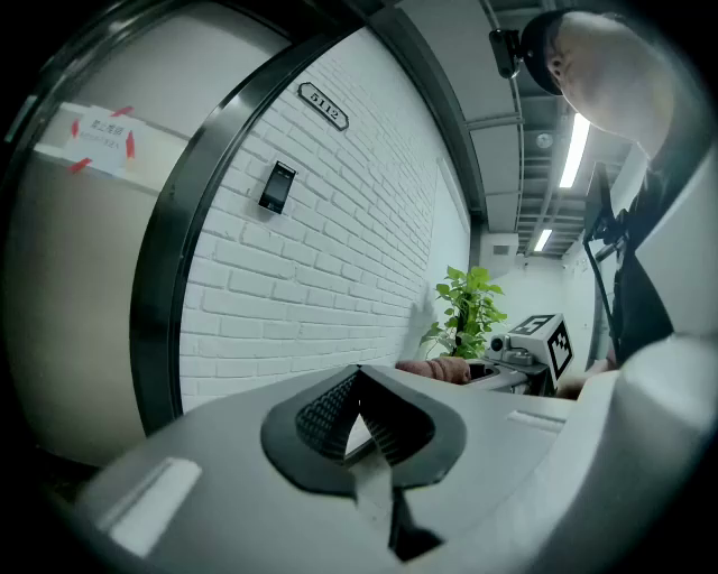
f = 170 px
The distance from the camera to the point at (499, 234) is 116 in.
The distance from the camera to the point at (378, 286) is 34 in.
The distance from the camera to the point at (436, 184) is 57 in.
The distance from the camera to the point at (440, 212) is 60 in.
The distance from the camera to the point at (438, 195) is 58 in.
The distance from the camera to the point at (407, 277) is 44 in.
